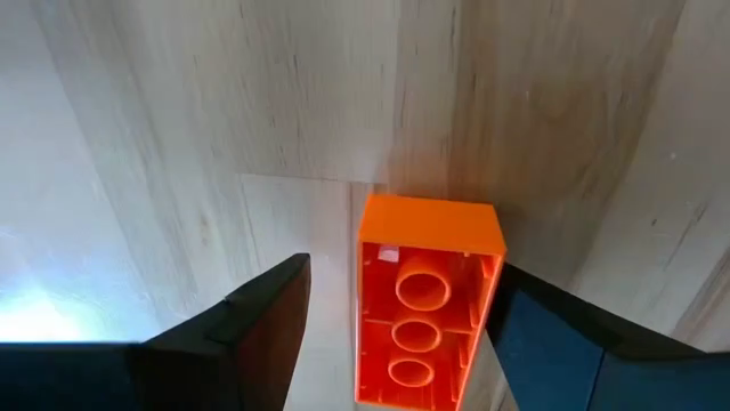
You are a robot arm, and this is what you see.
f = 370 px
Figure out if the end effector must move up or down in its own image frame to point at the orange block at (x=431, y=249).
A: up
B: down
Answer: A
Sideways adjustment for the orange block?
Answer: Right 0.2 inches
